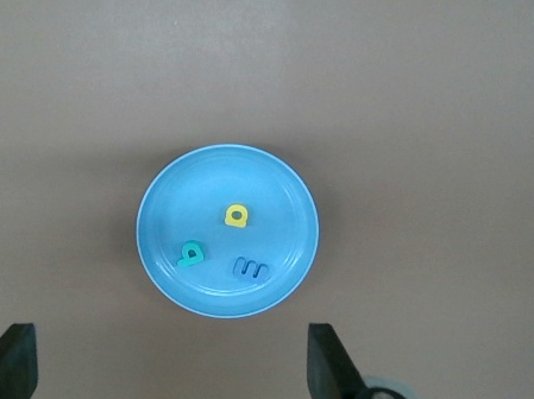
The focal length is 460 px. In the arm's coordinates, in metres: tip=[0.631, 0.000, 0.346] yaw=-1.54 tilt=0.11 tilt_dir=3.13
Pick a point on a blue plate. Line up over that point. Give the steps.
Blue plate: pixel (226, 232)
Going straight down, the gripper lands at: (193, 158)
Offset right in the picture ≈ 0.034 m
Offset up in the picture ≈ -0.088 m
Picture right, in the arm's axes = (cos(yaw), sin(yaw)) = (cos(-1.54), sin(-1.54)) = (0.031, -1.000)
Picture up, in the arm's axes = (-sin(yaw), cos(yaw)) = (1.000, 0.031)
Move = offset right × picture right + offset up × picture up = 0.034 × (0.031, -1.000) + (-0.088) × (1.000, 0.031) = (-0.087, -0.037) m
Target = tip + move = (0.631, 0.000) + (-0.087, -0.037) = (0.544, -0.037) m
Length of the move = √((-0.087)² + (-0.037)²) = 0.095 m
Lined up already (within 0.02 m)? 0.095 ≥ 0.02, so no
